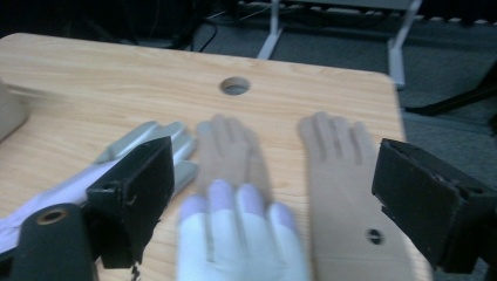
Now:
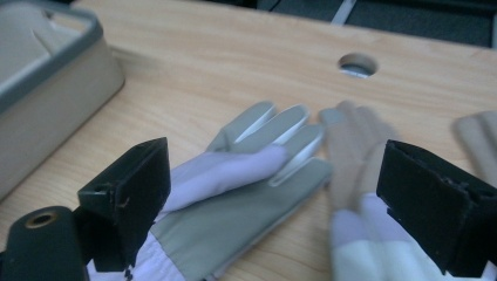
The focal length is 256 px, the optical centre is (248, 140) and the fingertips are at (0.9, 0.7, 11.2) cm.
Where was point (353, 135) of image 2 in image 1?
[216, 139]
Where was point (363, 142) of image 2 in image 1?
[224, 144]
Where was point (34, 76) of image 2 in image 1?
out of view
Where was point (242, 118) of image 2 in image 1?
[127, 136]
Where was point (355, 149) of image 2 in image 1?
[218, 150]
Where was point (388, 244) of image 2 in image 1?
[215, 214]
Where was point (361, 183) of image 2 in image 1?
[217, 175]
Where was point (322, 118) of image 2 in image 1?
[197, 129]
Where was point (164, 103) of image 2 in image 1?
[64, 132]
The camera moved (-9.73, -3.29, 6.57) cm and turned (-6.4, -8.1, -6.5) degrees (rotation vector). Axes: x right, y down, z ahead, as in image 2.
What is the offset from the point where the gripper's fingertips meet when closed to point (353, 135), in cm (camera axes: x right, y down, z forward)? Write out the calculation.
In image 1: (216, 139)
Lens distortion: small
Without the rotation = (216, 139) rotated by (6.4, 8.1, 6.5) degrees = (254, 109)
Parallax in x = 254 − 353 = -99 px
Pixels from centre = 254 − 248 = 6 px
Depth = (focal length × move right − pixels from centre × move ahead) / parallax = (256 × (-9.73) − 6 × 6.57) / (-99) = (-2490.88 − 39.42) / (-99) = -2530.3 / (-99) = 25.6 cm
Right of the camera = (x − centre x) × depth / focal length = (353 − 248) × 25.6 / 256 = 10.5 cm
Down from the camera = (y − centre y) × depth / focal length = (135 − 140) × 25.6 / 256 = -0.5 cm
Offset = (right, down, depth) − fingertips = (10.5, -0.5, 25.6) − (0.9, 0.7, 11.2) = (9.6, -1.2, 14.4) cm
Would the fingertips close on that exact spot? no
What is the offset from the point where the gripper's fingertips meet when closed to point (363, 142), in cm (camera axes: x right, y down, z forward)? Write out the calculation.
In image 1: (224, 144)
Lens distortion: small
Without the rotation = (224, 144) rotated by (6.4, 8.1, 6.5) degrees = (262, 115)
Parallax in x = 262 − 363 = -101 px
Pixels from centre = 262 − 248 = 14 px
Depth = (focal length × move right − pixels from centre × move ahead) / parallax = (256 × (-9.73) − 14 × 6.57) / (-101) = (-2490.88 − 91.98) / (-101) = -2582.86 / (-101) = 25.6 cm
Right of the camera = (x − centre x) × depth / focal length = (363 − 248) × 25.6 / 256 = 11.5 cm
Down from the camera = (y − centre y) × depth / focal length = (142 − 140) × 25.6 / 256 = 0.2 cm
Offset = (right, down, depth) − fingertips = (11.5, 0.2, 25.6) − (0.9, 0.7, 11.2) = (10.6, -0.5, 14.4) cm
Would the fingertips close on that exact spot? no
